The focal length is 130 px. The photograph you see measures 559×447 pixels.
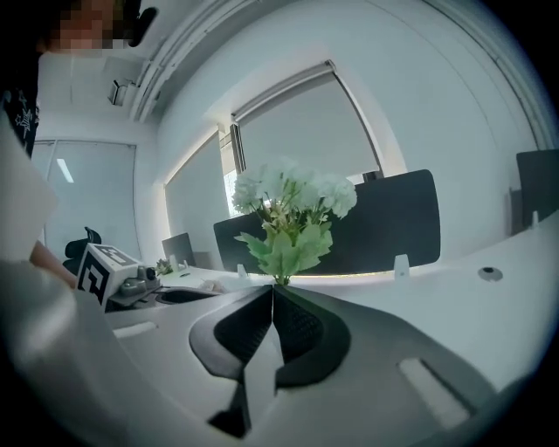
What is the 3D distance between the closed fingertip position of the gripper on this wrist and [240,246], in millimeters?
430

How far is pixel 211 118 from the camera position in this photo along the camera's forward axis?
0.72 metres

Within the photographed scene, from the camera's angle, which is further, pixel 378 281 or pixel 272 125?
pixel 272 125

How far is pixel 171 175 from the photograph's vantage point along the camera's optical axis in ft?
4.02

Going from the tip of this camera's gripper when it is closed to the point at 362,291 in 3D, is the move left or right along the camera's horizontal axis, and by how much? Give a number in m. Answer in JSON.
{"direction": "right", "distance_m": 0.210}

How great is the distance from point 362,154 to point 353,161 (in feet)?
0.16

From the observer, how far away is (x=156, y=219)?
130.2 centimetres

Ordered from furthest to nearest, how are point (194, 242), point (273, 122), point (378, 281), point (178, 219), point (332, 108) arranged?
1. point (178, 219)
2. point (194, 242)
3. point (273, 122)
4. point (332, 108)
5. point (378, 281)

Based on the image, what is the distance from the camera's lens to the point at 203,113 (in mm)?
673

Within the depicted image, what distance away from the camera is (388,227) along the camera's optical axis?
263 mm

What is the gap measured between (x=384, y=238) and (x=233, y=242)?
51.5 cm

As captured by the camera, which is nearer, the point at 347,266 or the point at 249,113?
the point at 347,266

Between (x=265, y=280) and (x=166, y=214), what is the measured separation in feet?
5.64

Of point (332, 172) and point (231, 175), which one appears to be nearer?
point (332, 172)

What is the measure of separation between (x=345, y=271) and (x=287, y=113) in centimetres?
80.0

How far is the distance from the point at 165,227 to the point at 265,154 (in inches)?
62.39

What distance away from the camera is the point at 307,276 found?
39.5 centimetres

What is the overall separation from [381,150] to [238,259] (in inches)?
29.21

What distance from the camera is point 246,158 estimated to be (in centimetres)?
77.0

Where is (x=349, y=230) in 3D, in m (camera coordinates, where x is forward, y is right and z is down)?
(0.310, 0.182, 0.024)

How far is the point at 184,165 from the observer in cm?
107.9

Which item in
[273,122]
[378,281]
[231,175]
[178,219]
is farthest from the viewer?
[178,219]

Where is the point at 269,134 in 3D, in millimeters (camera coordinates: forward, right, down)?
(678, -49, -499)

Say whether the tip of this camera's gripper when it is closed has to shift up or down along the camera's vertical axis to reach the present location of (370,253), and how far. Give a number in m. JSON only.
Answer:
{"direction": "down", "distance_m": 0.031}

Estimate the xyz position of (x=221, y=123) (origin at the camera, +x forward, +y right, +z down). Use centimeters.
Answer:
(80.4, -41.8, -72.1)

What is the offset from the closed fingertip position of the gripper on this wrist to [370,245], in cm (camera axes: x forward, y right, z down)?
(18.2, 24.0, 1.0)

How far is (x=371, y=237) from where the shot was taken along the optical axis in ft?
0.94
